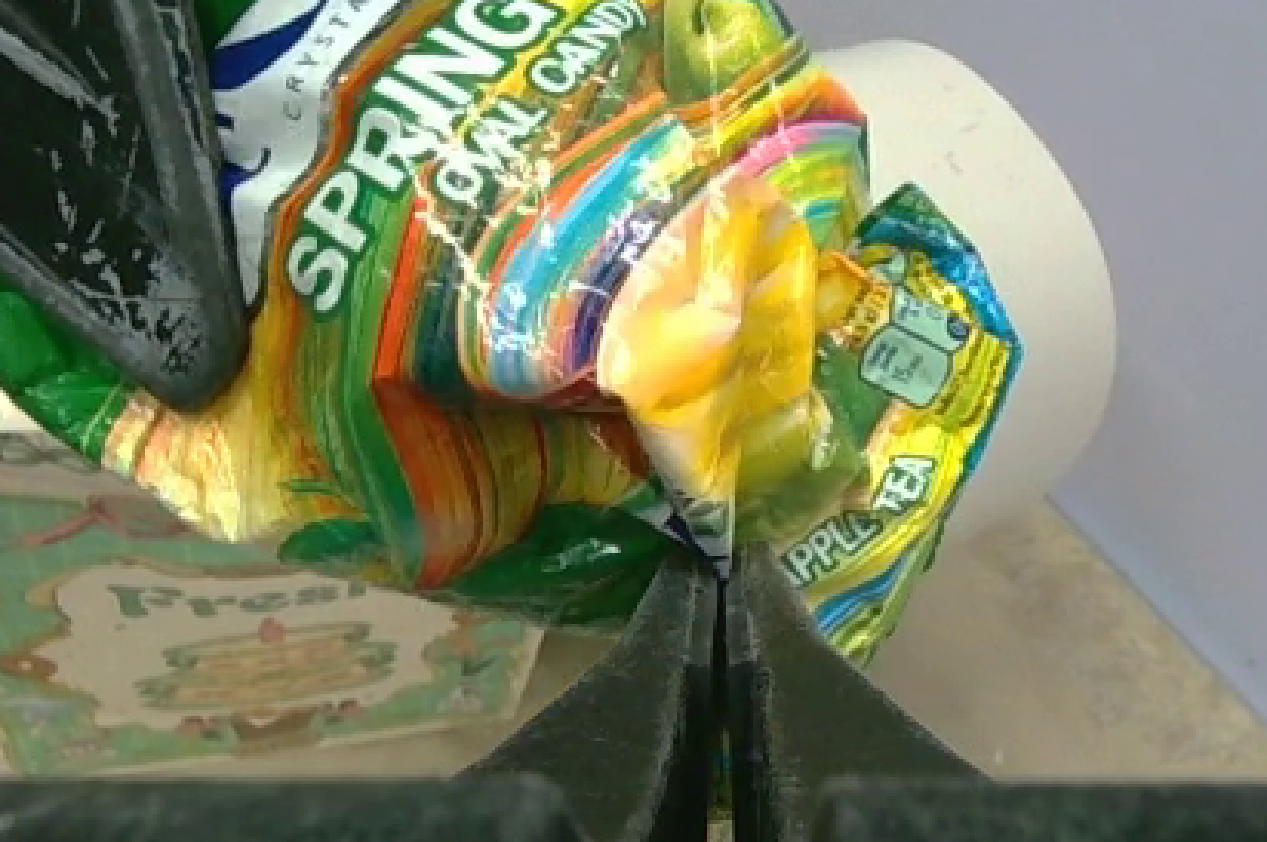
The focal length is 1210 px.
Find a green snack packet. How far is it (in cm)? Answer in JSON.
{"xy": [591, 314], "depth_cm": 12.5}
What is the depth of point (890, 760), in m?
0.08
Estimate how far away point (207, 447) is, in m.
0.14
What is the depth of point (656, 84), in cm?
13.4
